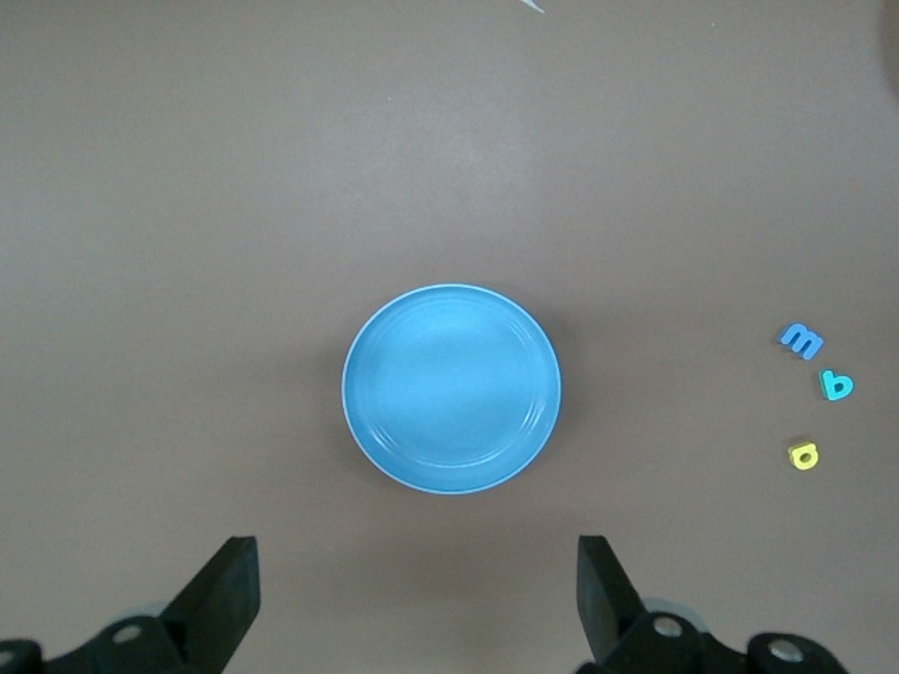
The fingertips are 0.350 meters off the tabletop.
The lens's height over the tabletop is 0.500 meters.
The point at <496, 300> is 0.020 meters above the tabletop.
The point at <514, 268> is 0.000 meters above the tabletop.
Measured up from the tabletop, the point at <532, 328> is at 0.020 meters.
